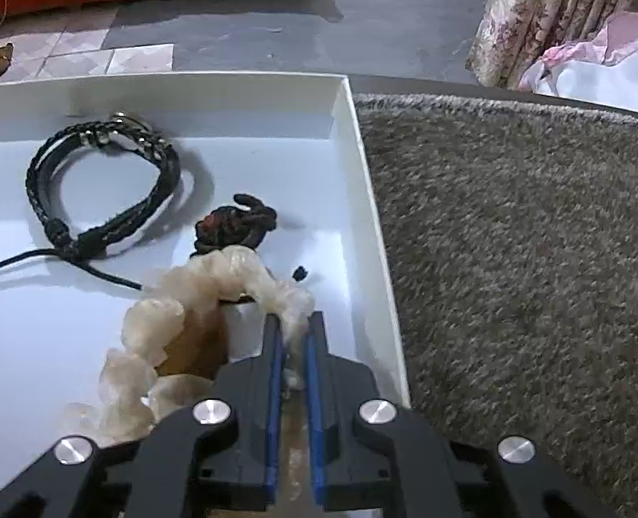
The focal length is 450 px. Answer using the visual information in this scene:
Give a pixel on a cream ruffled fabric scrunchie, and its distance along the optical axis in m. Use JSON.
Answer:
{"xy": [145, 350], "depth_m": 0.117}

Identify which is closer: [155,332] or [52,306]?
[155,332]

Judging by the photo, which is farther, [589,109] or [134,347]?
[589,109]

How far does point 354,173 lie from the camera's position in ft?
0.507

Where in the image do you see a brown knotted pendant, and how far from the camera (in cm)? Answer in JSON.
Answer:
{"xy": [236, 225], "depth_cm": 14.6}

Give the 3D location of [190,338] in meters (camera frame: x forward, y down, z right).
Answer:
(0.124, 0.023, -0.036)

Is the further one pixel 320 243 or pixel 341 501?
pixel 320 243

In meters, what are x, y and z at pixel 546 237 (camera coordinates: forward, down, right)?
(0.183, -0.007, 0.102)

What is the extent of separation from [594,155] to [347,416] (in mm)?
222

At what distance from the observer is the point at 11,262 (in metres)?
0.143

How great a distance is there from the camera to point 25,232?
0.154 metres

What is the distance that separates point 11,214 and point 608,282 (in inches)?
10.32

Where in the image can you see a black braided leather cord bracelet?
[102,174]

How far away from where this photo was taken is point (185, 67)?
1.433 meters

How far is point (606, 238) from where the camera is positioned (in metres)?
0.186

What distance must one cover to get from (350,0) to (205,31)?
0.720 metres

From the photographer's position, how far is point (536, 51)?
1285mm

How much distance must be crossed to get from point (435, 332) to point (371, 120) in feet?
0.355

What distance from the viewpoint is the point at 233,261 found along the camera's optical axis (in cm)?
13.1

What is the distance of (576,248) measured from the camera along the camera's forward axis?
7.14 inches
